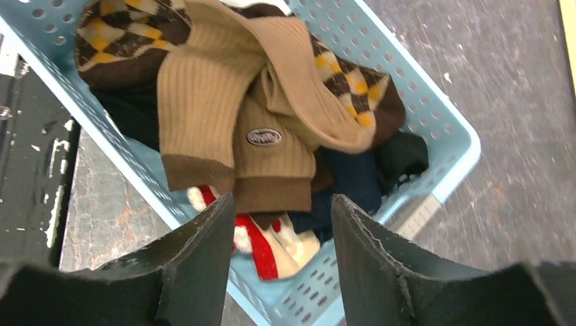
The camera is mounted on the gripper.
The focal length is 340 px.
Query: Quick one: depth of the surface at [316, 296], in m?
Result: 0.230 m.
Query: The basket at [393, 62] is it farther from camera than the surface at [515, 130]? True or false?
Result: False.
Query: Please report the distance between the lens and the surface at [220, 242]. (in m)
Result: 0.113 m.
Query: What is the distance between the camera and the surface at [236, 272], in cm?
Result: 26.4 cm.
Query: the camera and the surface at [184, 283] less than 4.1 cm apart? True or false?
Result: False.
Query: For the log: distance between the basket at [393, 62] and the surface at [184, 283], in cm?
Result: 24.3 cm.
